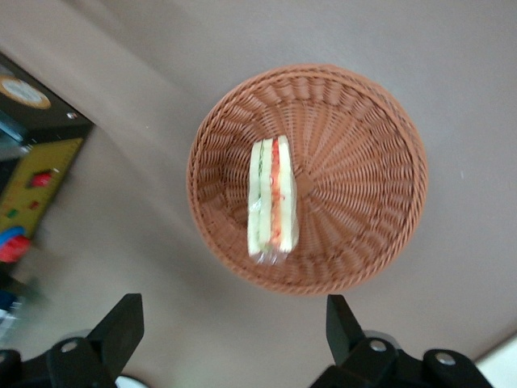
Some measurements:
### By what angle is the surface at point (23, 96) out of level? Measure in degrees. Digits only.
89

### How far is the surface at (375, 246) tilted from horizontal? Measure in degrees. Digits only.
59

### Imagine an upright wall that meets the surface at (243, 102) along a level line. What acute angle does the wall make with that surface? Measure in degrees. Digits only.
31

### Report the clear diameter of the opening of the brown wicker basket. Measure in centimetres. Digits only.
27

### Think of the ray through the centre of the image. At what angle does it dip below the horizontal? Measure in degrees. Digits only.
73

